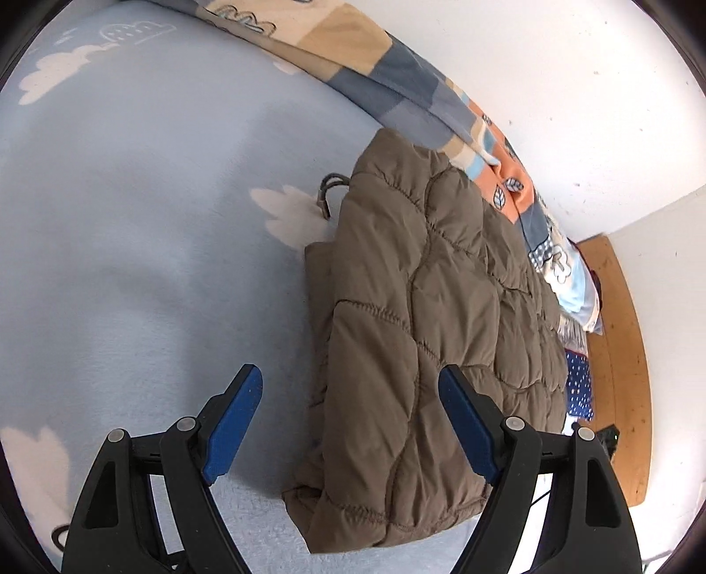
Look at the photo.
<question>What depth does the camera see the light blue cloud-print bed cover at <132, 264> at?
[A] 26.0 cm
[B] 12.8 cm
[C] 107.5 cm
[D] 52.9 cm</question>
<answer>[B] 12.8 cm</answer>
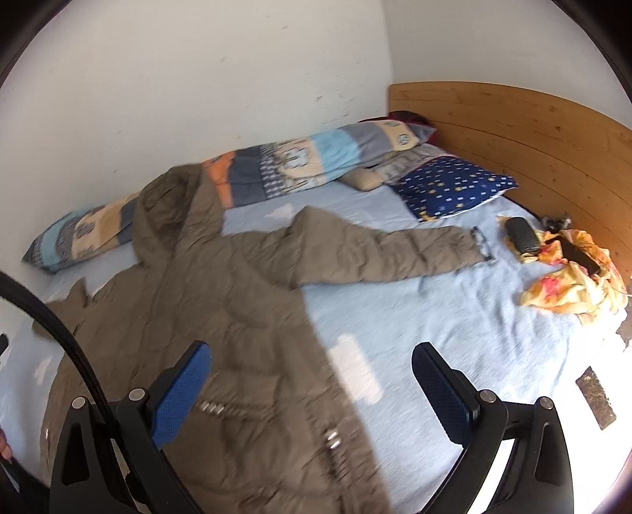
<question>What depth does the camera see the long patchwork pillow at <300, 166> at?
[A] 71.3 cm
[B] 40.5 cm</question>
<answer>[A] 71.3 cm</answer>
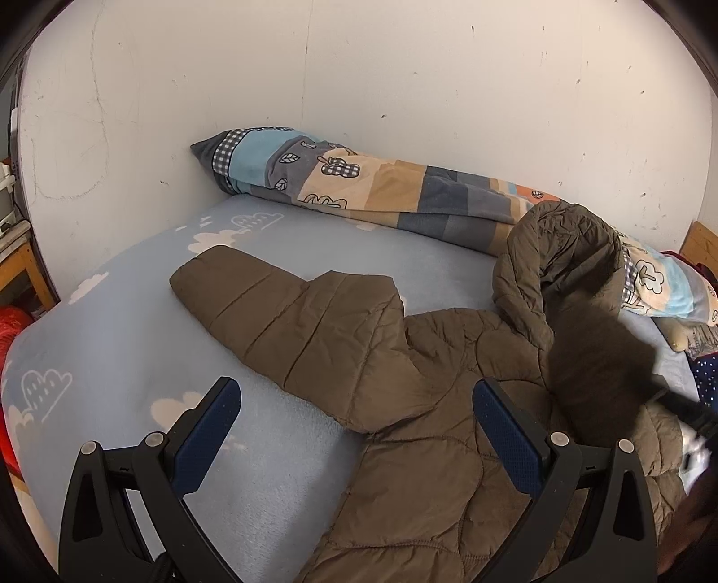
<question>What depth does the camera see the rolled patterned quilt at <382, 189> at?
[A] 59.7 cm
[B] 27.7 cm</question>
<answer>[A] 59.7 cm</answer>
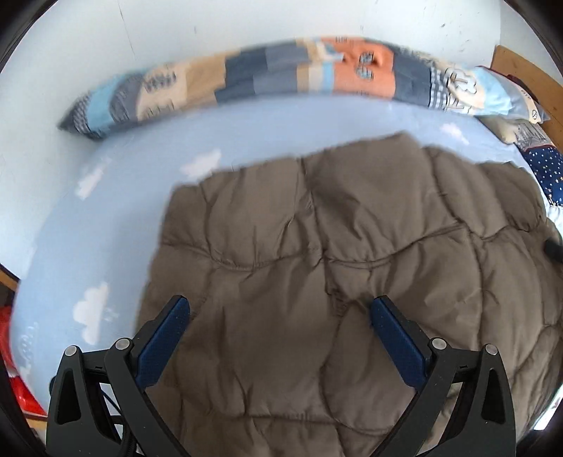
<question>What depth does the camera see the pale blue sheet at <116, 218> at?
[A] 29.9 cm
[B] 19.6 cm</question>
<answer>[A] 29.9 cm</answer>
